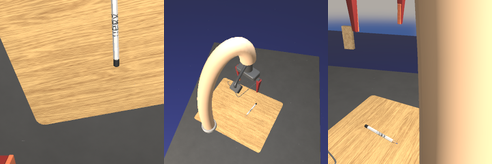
more remote of the surface at column 44, row 88 and the surface at column 123, row 21 ... The surface at column 44, row 88.
dist the surface at column 21, row 113 to the pencil at column 114, row 26 ... 21.9 cm.
depth of the surface at column 17, row 30 ... 41.1 cm.
the surface at column 163, row 55 distance to camera ... 40.6 cm.
distant one of the pencil at column 114, row 26, the surface at column 21, row 113 ... The surface at column 21, row 113.
line length the surface at column 44, row 88 to the surface at column 17, row 30 ... 9.8 cm.
the surface at column 143, row 30 z-depth ... 39.3 cm.
